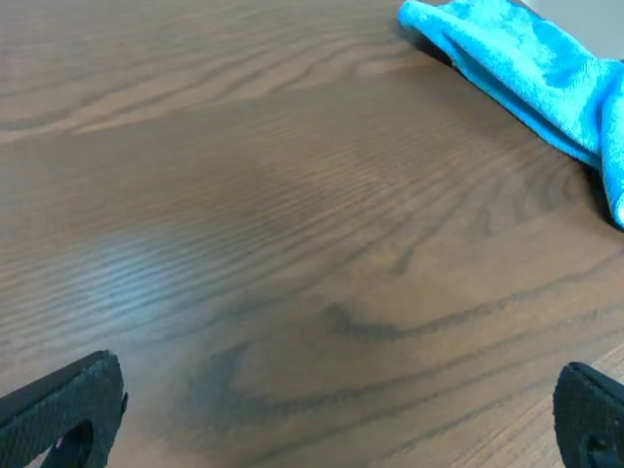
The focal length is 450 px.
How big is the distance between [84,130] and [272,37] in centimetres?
18.3

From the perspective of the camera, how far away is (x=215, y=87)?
34.8cm

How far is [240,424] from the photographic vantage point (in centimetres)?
21.4

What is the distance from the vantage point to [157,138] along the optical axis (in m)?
0.310

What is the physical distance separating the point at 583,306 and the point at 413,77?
0.235m

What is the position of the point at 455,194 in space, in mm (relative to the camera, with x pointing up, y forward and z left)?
(29, 318, -104)

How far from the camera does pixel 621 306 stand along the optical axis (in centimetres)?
28.2

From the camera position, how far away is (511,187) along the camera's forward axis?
33.0 centimetres

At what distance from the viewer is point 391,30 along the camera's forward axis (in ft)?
1.426

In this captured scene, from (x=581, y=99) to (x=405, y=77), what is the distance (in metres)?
0.147

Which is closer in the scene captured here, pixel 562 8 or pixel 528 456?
pixel 528 456

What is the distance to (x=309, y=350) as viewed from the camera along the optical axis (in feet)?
0.783

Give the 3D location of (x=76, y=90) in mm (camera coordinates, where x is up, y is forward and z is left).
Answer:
(103, 326, 168)

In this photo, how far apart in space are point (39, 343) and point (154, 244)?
0.245 ft

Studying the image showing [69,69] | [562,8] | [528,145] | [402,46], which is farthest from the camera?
[562,8]

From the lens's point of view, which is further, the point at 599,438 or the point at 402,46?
the point at 402,46

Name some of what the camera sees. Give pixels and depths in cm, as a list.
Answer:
- bright blue cloth (547,87): 35.3 cm

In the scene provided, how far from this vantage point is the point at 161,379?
0.221 m
